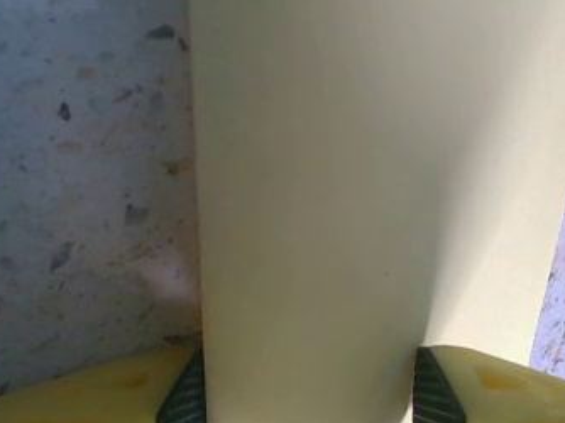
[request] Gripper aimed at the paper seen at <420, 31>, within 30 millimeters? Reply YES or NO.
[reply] NO.
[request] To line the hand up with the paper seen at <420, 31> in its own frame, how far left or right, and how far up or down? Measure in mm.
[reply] 14 to the right / 45 up
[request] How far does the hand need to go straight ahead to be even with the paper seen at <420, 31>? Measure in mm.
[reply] 16
